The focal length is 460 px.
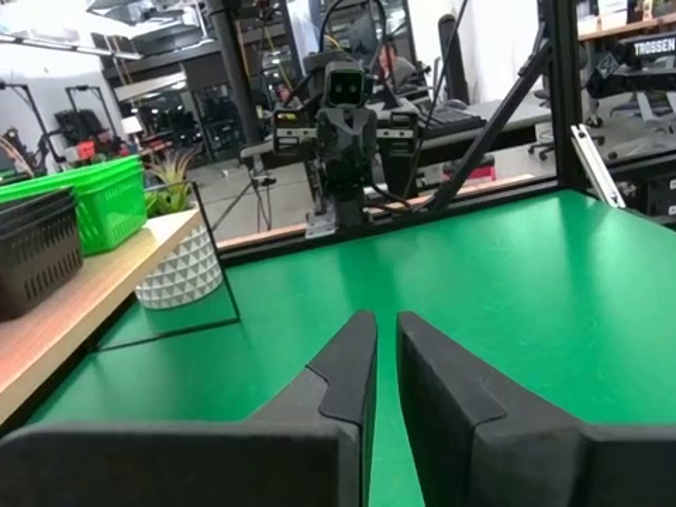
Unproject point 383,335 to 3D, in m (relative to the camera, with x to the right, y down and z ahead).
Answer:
(0.046, 0.083, 0.458)

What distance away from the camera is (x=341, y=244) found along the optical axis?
0.75 meters

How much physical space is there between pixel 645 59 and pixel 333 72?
1.839ft

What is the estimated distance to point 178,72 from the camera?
4519 millimetres

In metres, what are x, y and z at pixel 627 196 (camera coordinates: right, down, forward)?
(0.491, -0.097, 0.766)

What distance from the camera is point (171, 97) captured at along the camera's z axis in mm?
4517

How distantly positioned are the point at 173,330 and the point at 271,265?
0.660 ft

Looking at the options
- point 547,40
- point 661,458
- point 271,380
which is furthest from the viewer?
point 547,40

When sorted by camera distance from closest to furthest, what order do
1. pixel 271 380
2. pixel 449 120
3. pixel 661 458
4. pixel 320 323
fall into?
pixel 661 458
pixel 271 380
pixel 320 323
pixel 449 120

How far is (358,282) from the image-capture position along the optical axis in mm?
591

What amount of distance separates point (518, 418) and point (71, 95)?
16.518ft

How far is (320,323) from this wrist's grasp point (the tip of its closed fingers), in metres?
0.41

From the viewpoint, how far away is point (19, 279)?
11.38 inches

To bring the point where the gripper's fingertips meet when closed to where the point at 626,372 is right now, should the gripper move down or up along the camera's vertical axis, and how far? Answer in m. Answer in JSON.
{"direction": "down", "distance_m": 0.067}

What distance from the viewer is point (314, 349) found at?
462 mm

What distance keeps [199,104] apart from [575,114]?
14.435 ft

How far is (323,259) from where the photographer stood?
27.59 inches

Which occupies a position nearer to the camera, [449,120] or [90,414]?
[90,414]

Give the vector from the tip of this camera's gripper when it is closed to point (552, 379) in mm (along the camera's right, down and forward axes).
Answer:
(152, 76, 233)

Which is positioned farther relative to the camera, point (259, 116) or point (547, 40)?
point (259, 116)

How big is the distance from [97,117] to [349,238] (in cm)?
444.4

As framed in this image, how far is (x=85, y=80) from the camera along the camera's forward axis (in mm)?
4312

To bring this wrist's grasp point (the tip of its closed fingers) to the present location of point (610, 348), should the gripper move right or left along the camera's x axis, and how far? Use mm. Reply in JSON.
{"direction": "right", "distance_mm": 205}

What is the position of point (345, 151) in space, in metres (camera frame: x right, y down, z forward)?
(0.009, -0.129, 0.578)

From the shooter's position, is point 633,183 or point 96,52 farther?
point 96,52

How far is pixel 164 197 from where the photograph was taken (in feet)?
2.14

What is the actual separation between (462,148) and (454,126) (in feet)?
0.20
